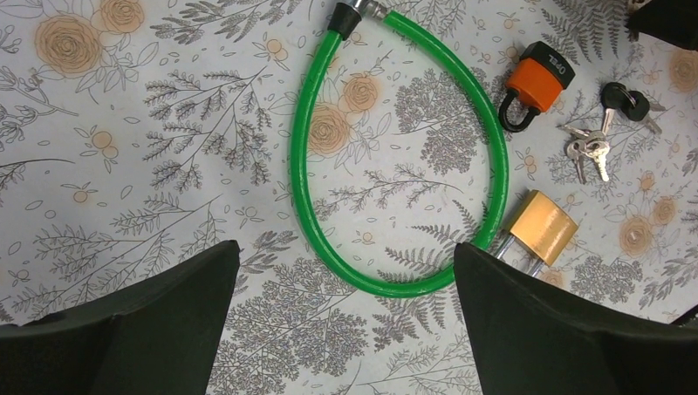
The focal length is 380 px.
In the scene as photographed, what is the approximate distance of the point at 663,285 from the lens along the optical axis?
38.0 cm

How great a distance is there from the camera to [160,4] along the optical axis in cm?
26.2

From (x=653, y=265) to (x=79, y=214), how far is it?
515 millimetres

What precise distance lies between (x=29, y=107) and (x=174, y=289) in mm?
245

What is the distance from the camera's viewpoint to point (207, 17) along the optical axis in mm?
270

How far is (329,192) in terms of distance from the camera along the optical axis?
0.977ft

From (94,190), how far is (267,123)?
12.9 cm

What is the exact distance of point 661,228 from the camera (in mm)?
374

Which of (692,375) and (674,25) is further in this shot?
(674,25)

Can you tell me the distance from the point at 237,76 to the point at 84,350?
0.25m

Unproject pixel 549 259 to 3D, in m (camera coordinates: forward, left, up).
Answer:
(0.328, -0.177, -0.055)

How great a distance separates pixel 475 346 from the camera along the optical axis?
124 millimetres

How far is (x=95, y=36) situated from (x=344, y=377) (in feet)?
1.04

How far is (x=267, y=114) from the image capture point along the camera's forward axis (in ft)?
0.93

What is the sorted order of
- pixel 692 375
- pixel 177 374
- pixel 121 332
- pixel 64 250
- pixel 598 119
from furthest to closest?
pixel 598 119
pixel 64 250
pixel 177 374
pixel 121 332
pixel 692 375

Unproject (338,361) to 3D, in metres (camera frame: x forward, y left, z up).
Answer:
(0.310, 0.009, -0.136)

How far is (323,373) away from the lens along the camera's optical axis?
308mm

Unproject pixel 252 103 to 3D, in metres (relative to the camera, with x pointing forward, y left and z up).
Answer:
(0.280, 0.072, 0.070)

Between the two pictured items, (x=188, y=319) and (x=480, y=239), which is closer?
(x=188, y=319)

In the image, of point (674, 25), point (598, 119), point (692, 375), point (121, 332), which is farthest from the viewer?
point (598, 119)

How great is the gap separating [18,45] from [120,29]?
0.06 m

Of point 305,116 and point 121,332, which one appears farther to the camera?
point 305,116

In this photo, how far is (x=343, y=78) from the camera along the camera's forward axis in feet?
0.96
